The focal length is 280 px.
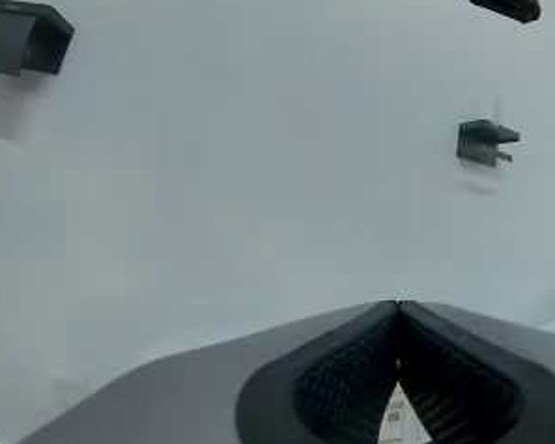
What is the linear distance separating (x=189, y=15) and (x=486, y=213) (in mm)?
990

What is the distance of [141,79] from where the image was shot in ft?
1.913

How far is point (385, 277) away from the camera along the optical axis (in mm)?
696

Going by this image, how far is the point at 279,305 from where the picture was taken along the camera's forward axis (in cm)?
67.4

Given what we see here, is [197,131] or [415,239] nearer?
[197,131]

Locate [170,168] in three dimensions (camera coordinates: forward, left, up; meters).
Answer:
(0.614, 0.226, 0.104)

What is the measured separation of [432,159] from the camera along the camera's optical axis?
2.199ft

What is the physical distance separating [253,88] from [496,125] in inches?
26.19

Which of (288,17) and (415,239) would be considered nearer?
(288,17)

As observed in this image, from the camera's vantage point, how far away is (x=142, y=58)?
57.7 cm

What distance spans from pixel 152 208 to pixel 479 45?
3.449 feet

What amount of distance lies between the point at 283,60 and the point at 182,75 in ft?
0.741

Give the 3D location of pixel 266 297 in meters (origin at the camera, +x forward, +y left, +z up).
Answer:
(0.669, 0.029, -0.170)

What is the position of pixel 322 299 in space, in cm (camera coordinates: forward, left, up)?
(68.3, -10.0, -18.7)

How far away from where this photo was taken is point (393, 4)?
23.58 inches

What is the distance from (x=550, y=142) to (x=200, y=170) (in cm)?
122.9

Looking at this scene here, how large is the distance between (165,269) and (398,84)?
714mm

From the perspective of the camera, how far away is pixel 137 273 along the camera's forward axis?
63.6 cm

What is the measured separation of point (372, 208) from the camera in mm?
669

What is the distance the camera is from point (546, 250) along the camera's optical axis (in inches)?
30.64
